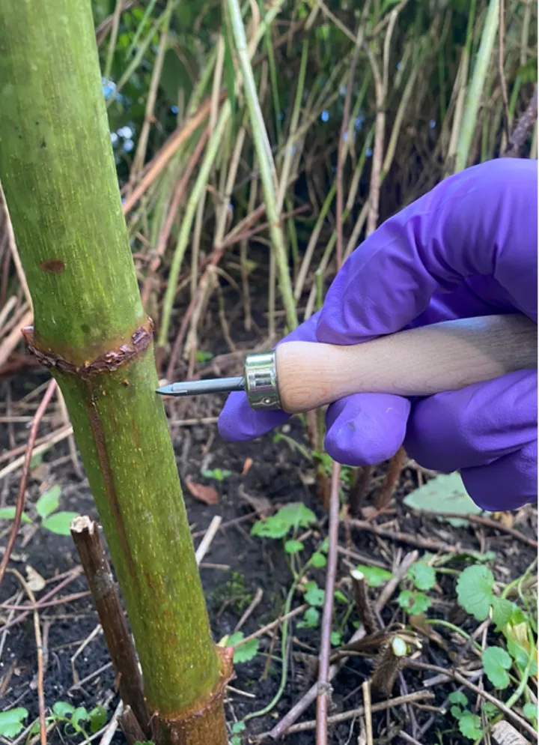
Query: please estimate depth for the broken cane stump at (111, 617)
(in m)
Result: 0.27
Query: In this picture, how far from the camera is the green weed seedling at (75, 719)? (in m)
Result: 0.30
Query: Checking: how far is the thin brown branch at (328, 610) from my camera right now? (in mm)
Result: 327
